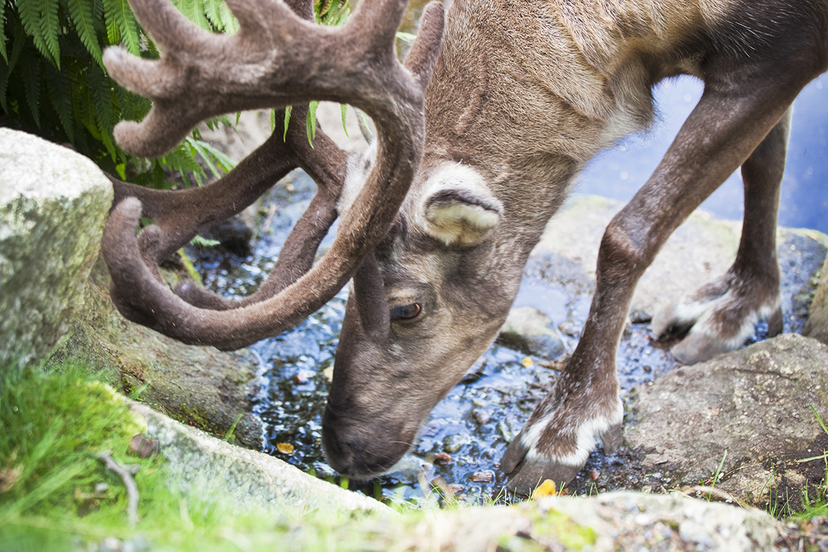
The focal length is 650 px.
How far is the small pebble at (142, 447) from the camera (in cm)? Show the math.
Endpoints: (129, 446), (159, 446)
Real size: about 9.8 cm
Size in the image = 159 - 129 = 30 px
Depth = focal length * real size / size in the image = 650 * 9.8 / 30 = 212.3 cm
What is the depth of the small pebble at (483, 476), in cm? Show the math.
Endpoints: (468, 477), (495, 477)
Real size: about 14.7 cm
Size in the image = 495 - 468 = 27 px
Depth = focal length * real size / size in the image = 650 * 14.7 / 27 = 353.9 cm
